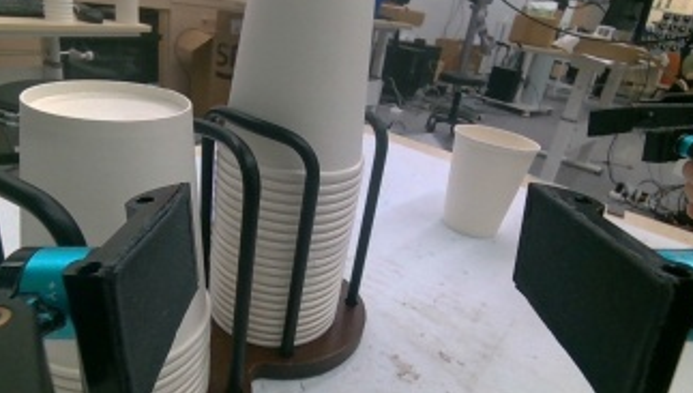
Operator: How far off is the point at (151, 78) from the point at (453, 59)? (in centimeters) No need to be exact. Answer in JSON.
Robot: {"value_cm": 248}
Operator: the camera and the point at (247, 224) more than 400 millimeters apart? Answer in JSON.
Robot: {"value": false}
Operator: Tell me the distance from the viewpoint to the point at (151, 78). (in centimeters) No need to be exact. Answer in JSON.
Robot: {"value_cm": 269}
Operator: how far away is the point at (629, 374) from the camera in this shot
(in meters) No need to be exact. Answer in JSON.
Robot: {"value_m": 0.07}
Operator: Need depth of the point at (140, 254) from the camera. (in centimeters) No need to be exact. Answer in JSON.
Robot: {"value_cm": 8}
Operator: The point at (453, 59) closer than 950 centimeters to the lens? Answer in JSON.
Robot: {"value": true}
